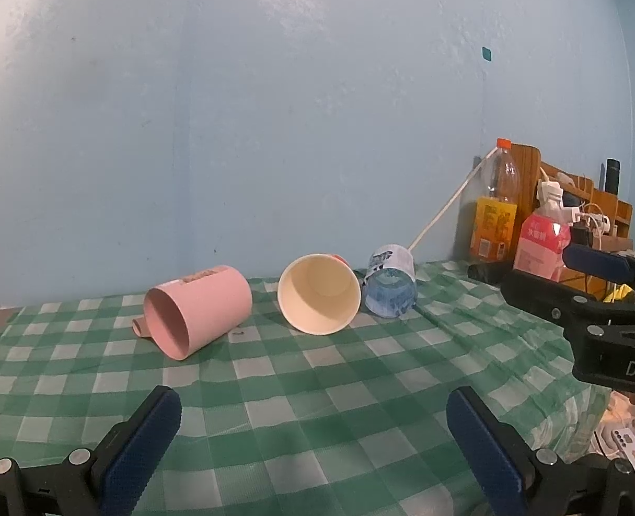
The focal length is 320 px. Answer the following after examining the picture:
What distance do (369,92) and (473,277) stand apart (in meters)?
0.358

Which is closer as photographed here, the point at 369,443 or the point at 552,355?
the point at 369,443

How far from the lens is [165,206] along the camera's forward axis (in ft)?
1.306

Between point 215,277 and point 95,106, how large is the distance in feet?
0.975

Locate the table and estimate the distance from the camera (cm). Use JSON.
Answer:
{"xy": [292, 443], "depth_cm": 19.5}

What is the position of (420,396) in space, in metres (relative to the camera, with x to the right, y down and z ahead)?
(0.090, 0.118, 0.249)

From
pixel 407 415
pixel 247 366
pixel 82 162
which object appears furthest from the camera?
pixel 82 162

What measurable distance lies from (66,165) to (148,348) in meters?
0.278

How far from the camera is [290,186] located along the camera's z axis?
1.511 ft

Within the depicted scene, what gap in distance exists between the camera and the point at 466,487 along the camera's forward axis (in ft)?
0.510

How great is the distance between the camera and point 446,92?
0.509 meters

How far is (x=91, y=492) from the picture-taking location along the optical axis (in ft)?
0.146

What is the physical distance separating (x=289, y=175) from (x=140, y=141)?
0.709 feet

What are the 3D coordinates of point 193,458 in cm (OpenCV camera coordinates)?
(-8.3, 13.1, 17.1)

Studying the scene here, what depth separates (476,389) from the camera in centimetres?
25.5

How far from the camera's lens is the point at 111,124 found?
1.092ft

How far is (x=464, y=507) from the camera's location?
14.3 cm

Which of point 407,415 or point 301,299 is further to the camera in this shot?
point 301,299
